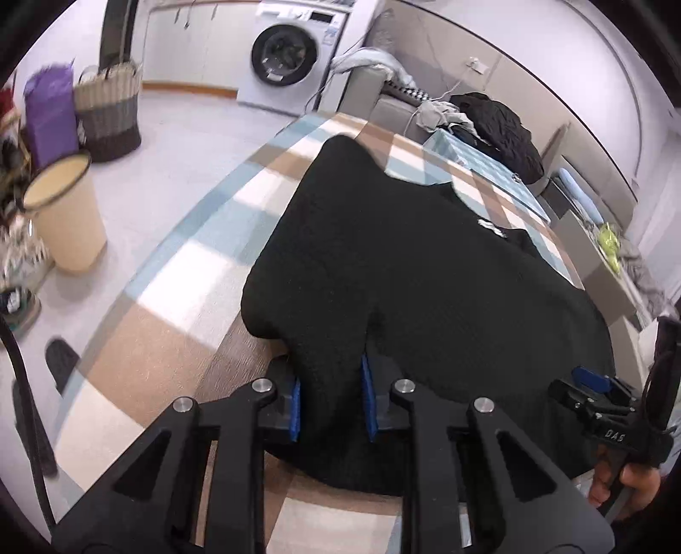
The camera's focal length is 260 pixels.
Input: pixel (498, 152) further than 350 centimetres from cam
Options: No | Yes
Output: No
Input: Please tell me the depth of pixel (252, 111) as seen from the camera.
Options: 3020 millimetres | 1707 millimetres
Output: 1707 millimetres
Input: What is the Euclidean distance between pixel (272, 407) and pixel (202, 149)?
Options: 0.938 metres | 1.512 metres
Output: 1.512 metres
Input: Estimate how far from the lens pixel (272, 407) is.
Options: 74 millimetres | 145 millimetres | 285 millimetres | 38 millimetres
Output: 74 millimetres
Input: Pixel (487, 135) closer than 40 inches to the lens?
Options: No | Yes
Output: No
